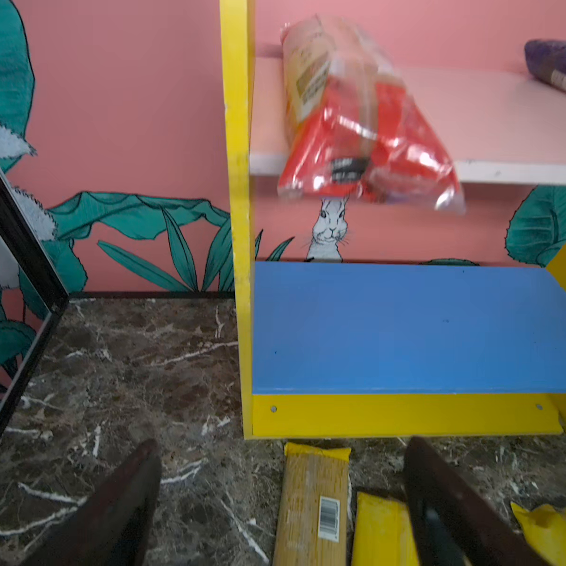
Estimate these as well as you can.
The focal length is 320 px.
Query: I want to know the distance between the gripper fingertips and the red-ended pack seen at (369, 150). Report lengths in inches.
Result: 4.4
